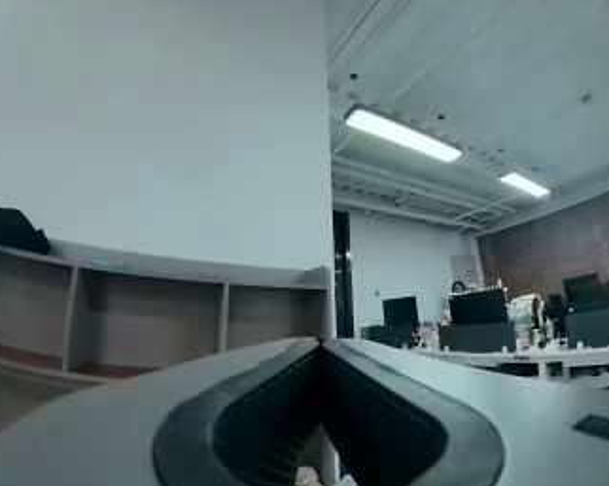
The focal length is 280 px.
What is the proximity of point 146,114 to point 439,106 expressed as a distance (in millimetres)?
2427

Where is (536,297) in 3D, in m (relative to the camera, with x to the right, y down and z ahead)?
(2.572, 0.714, 2.663)

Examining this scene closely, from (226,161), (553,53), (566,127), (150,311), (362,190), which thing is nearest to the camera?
(150,311)

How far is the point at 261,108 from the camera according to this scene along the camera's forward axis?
35.39 inches

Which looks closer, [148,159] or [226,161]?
[148,159]

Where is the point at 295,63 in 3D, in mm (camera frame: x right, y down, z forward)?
(-42, -741, 1025)

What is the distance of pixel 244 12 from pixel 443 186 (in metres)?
3.45

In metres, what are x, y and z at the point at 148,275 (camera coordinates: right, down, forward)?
(-0.323, 0.074, 0.558)

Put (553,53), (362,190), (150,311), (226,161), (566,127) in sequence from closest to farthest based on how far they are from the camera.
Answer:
(150,311) < (226,161) < (553,53) < (566,127) < (362,190)

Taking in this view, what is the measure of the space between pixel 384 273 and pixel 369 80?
120.48 inches

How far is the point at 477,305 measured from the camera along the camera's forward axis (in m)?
2.36

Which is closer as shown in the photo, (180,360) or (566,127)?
(180,360)

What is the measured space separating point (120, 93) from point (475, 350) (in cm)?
296.4

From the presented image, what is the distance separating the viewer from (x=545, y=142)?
2.59 meters

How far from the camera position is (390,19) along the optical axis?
4.650 ft

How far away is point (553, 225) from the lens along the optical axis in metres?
3.87

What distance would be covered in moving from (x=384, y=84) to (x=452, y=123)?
959mm

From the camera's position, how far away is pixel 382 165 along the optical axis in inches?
125.13

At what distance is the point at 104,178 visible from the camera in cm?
63.8

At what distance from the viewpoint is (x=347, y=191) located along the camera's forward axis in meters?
4.03

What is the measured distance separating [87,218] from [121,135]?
0.25 meters

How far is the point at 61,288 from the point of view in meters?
0.54

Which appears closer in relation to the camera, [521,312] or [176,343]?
[176,343]
